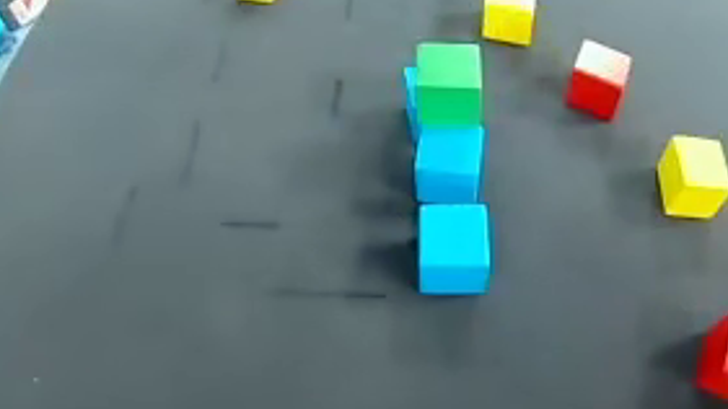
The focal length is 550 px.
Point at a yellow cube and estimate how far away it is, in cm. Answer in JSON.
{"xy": [698, 187], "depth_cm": 21.9}
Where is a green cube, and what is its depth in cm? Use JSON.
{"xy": [449, 66], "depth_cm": 23.2}
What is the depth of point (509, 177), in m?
0.270
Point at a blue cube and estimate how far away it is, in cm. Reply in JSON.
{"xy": [454, 254], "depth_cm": 22.4}
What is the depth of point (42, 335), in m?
0.276
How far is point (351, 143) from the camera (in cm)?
29.6
